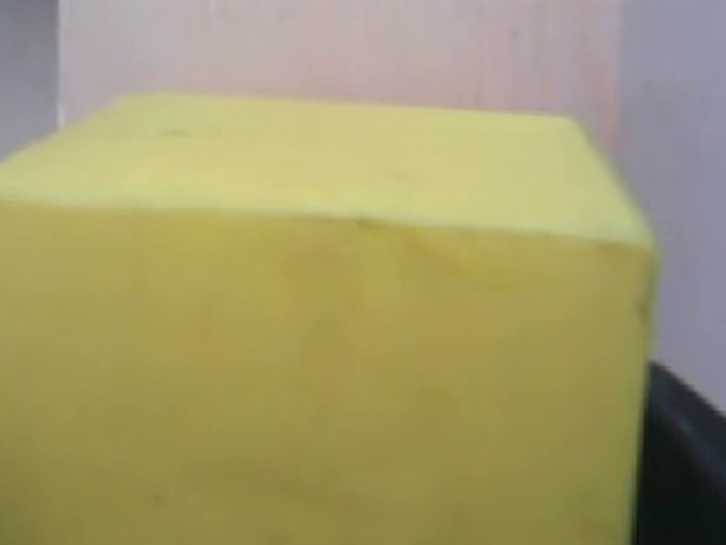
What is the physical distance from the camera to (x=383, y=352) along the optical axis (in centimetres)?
8.7

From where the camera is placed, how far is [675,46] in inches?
9.26

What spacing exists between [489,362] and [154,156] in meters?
0.037

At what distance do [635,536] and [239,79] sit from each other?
82mm

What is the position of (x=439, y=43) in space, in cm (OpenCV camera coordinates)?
(1.1, -3.1, 15.7)

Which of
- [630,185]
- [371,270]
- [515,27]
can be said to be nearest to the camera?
[371,270]

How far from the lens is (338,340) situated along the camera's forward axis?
0.087 metres

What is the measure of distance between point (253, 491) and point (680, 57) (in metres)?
0.174

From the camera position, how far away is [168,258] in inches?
3.40

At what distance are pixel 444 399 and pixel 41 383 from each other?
3.1 centimetres

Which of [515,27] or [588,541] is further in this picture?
[515,27]

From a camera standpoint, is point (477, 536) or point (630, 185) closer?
point (477, 536)

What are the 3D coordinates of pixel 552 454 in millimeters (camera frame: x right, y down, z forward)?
(14, 13, 89)

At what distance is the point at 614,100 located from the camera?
159 mm

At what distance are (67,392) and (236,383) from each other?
0.044 ft

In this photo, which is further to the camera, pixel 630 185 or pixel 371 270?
pixel 630 185

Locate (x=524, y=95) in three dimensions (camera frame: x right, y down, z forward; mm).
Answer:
(22, -24, 158)

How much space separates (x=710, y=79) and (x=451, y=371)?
169 mm

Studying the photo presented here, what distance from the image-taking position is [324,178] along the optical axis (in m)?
0.099

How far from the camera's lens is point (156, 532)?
0.090m

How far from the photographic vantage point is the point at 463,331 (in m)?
0.086

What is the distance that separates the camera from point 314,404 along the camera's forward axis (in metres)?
0.088

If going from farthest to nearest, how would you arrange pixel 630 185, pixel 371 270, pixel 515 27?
pixel 630 185
pixel 515 27
pixel 371 270
